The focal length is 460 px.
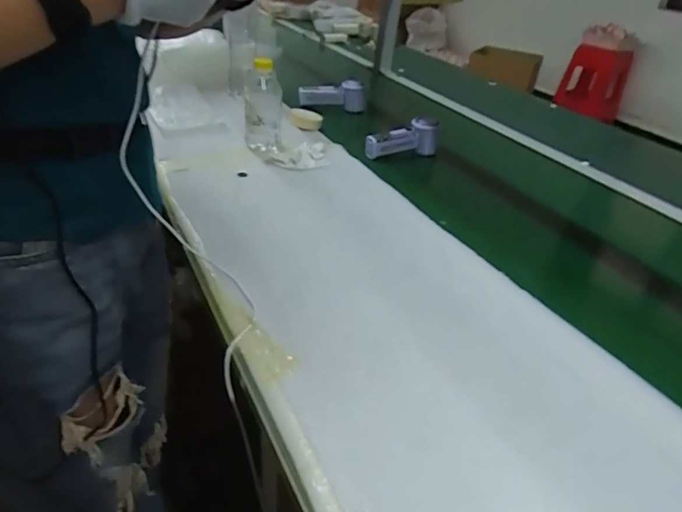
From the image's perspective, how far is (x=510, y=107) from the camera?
183.5 centimetres

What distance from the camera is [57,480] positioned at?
1.697ft

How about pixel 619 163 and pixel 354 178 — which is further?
pixel 619 163

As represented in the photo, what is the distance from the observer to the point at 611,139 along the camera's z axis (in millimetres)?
1869

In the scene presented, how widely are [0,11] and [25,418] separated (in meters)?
0.364

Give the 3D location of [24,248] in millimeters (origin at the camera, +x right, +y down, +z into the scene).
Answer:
(-267, -7, 393)

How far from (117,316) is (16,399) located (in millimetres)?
115

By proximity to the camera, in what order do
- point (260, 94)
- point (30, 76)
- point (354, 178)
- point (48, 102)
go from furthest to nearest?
point (260, 94), point (354, 178), point (48, 102), point (30, 76)

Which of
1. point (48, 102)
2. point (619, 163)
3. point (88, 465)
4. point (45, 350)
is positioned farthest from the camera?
point (619, 163)

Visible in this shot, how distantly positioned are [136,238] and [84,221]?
6.8cm

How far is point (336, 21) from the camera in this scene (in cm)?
173.0

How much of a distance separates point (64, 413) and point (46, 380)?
40mm

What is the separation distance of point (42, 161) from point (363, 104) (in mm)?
799

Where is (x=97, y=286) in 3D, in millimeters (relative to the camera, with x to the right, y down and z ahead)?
(-243, 31, 465)

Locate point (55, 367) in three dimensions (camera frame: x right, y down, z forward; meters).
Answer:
(-0.269, 0.105, 0.438)

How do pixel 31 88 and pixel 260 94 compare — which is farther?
pixel 260 94

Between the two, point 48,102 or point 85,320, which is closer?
point 48,102

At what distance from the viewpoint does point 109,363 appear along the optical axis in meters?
0.503

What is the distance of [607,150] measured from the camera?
75.07 inches

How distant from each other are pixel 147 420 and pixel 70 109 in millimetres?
560

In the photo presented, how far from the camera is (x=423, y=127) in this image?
0.857 m

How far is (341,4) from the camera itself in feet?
5.494

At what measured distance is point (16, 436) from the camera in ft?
1.570
